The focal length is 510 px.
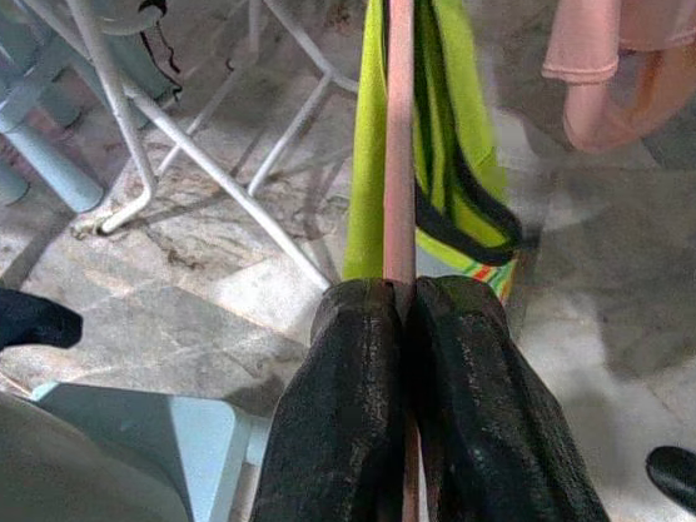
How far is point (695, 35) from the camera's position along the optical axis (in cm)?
72.3

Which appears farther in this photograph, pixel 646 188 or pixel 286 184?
pixel 286 184

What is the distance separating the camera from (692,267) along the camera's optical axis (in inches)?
31.87

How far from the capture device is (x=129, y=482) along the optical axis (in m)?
0.462

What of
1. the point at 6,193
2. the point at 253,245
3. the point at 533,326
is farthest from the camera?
the point at 6,193

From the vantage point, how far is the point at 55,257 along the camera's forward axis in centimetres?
116.4

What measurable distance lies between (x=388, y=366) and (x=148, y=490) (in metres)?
0.507

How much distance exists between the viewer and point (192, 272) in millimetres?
1047

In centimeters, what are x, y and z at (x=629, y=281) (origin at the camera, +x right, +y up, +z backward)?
(47.0, -3.4, -82.2)

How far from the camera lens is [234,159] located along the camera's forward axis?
118.6 centimetres

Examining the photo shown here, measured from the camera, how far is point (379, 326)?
70 mm

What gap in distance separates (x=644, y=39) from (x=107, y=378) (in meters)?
1.074

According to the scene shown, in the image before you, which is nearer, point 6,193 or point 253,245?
point 253,245

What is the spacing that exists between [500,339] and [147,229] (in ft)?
3.842

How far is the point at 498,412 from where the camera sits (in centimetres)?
5.8

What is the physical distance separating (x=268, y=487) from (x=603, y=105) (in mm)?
847

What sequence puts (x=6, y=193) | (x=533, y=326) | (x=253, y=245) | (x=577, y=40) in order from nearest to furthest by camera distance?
1. (x=577, y=40)
2. (x=533, y=326)
3. (x=253, y=245)
4. (x=6, y=193)

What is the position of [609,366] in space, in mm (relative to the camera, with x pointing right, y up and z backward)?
(401, -162, -756)

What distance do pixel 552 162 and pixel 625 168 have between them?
13.2 centimetres

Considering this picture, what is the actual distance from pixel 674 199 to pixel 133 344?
104.8 centimetres

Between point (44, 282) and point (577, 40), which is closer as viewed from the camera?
point (577, 40)

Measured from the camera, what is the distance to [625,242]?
86.1 cm

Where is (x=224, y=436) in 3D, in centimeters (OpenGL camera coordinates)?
(-14.0, -19.9, -57.1)
